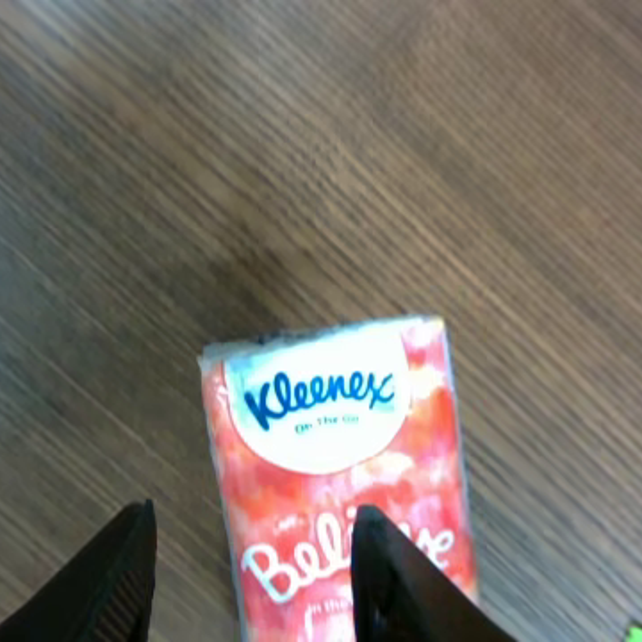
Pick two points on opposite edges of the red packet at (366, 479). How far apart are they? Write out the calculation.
Real size ≈ 4.8 cm
Endpoints: (223, 502), (461, 465)
Apparent size = √((461 − 223)² + (502 − 465)²) = 241 px
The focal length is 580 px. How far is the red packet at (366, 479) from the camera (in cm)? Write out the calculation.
Depth = focal length × real size ÷ apparent size = 580 × 4.8 ÷ 241 = 11.6 cm
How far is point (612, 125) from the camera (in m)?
0.143
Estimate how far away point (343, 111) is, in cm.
14.1
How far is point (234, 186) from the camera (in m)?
0.141
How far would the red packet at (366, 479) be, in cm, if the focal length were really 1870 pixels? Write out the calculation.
Depth = focal length × real size ÷ apparent size = 1870 × 4.8 ÷ 241 = 37.2 cm
